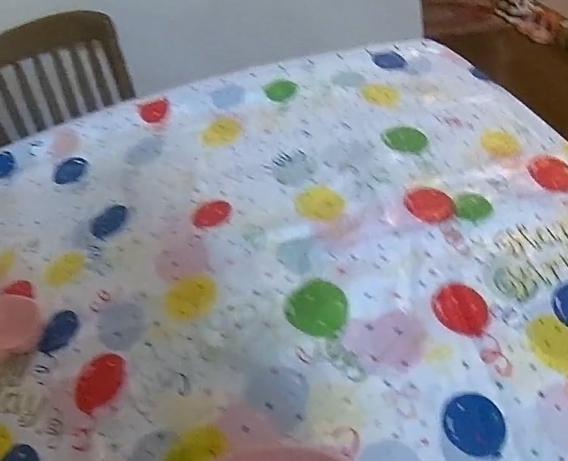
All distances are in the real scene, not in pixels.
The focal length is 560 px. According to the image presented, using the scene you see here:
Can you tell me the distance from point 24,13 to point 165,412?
1194 mm

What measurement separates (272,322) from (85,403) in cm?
14.8

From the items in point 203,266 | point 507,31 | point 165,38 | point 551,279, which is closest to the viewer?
point 551,279

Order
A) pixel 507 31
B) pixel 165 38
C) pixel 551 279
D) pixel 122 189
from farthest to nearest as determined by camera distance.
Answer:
pixel 507 31 → pixel 165 38 → pixel 122 189 → pixel 551 279

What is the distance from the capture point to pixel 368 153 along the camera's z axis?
1.756 ft

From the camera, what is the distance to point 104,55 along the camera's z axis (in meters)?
1.168

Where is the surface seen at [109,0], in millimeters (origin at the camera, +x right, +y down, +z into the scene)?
(-406, -575, 1227)

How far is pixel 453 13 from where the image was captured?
106.54 inches

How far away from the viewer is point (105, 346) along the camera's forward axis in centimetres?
40.8

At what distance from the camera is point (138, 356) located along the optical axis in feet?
1.297

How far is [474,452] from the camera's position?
0.297 meters

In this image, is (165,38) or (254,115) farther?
(165,38)

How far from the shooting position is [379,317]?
15.14 inches

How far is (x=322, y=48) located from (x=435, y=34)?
4.469ft

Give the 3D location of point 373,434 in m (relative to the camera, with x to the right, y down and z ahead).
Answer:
(0.055, 0.122, 0.318)

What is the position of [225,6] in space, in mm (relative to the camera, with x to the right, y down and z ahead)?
(-139, -566, 1310)

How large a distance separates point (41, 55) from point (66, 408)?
111.5 centimetres

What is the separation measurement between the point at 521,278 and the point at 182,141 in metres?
0.388

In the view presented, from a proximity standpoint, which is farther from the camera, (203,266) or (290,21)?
(290,21)

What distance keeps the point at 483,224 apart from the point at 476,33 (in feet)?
8.118

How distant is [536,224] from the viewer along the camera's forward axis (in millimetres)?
430

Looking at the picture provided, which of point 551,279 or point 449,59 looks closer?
point 551,279

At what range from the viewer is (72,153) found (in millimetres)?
650
